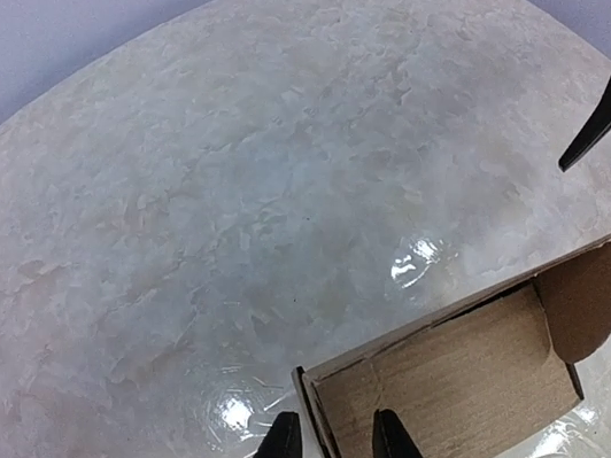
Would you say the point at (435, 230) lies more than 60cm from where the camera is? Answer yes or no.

no

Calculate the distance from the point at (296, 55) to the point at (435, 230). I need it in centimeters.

21.8

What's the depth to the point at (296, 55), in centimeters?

37.2

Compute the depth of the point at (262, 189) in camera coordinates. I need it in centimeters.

30.1

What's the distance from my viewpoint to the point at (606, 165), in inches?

12.3

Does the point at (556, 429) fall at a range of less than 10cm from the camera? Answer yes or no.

no

